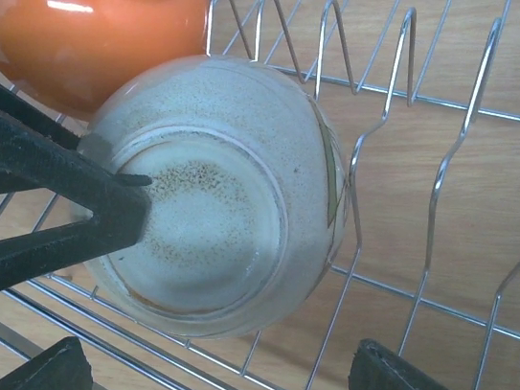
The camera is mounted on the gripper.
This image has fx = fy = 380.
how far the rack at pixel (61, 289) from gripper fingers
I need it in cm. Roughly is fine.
18 cm.

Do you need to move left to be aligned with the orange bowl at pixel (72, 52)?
Yes.

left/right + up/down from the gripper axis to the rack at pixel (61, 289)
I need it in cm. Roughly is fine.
10 cm to the left, then 7 cm down.

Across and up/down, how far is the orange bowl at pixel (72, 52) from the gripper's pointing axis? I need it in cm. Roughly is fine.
6 cm to the left, then 7 cm up.

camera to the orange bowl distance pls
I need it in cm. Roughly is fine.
15 cm.

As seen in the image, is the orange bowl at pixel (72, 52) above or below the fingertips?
Above.

